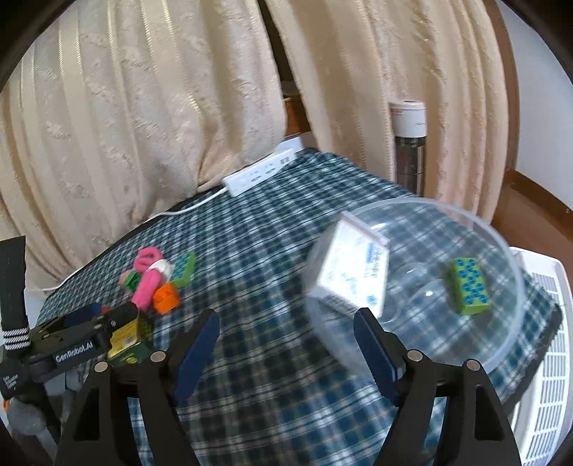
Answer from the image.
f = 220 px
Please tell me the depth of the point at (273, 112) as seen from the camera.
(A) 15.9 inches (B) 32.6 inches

A

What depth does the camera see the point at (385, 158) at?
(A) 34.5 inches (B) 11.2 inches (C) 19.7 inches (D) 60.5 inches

C

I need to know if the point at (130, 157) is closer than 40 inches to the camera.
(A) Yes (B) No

A

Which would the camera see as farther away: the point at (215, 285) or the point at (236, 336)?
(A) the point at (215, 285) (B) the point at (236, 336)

A

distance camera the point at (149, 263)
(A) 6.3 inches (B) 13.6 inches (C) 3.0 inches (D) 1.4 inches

B

